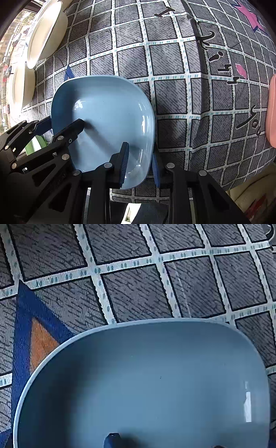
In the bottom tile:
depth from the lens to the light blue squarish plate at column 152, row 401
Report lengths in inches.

Depth: 5.3 in.

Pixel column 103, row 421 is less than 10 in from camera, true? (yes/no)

Yes.

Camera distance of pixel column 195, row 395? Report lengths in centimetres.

Somewhere near 14.3 cm.

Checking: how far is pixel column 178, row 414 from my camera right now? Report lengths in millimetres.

Close to 138 mm.

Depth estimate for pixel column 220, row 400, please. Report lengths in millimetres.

That's 148 mm.

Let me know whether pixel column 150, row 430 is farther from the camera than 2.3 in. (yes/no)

Yes.

